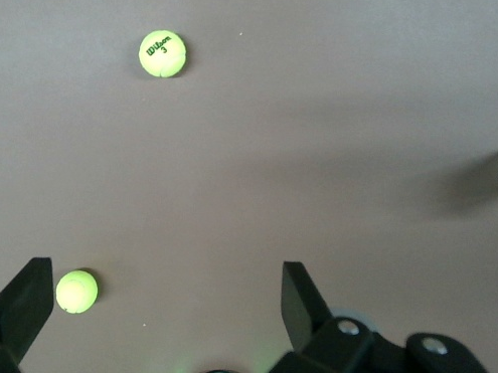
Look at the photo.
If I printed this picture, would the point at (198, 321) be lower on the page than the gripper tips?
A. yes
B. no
A. yes
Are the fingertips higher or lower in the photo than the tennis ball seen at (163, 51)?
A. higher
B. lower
B. lower
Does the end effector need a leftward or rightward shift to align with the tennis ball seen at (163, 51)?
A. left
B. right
A. left
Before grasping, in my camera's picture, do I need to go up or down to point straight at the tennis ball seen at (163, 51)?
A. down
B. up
B. up
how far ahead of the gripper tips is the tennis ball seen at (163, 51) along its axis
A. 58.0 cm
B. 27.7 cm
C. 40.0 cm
C. 40.0 cm
